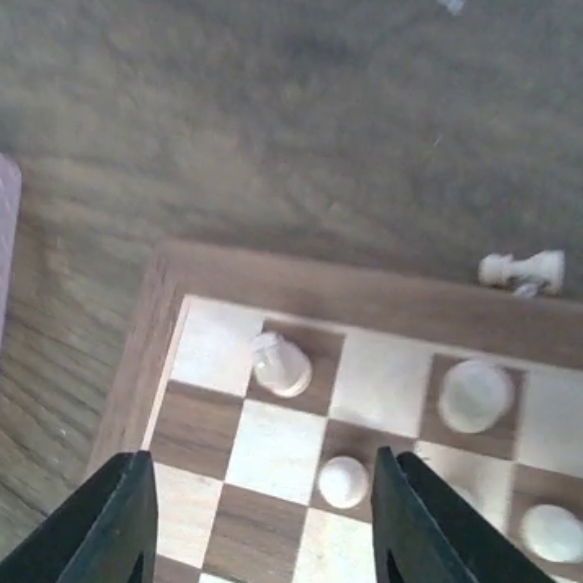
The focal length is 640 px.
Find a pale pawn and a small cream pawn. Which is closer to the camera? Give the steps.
Pale pawn: pixel (476, 399), depth ≈ 16.2 cm
Small cream pawn: pixel (342, 477), depth ≈ 21.2 cm
Depths: 16.2 < 21.2
Closer to the camera: pale pawn
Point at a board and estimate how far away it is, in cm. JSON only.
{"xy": [262, 567], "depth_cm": 21.0}
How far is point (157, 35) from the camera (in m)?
0.327
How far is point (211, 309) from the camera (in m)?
0.244
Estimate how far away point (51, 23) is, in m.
0.348
